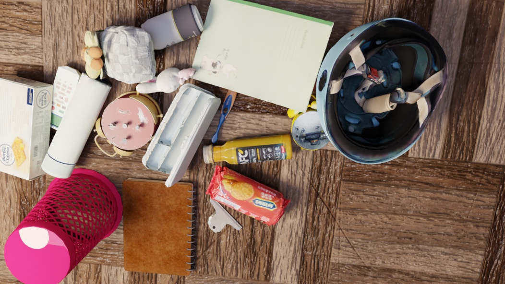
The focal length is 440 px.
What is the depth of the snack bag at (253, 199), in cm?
95.1
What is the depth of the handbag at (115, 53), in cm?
85.1
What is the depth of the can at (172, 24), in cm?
88.7
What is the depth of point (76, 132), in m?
0.904
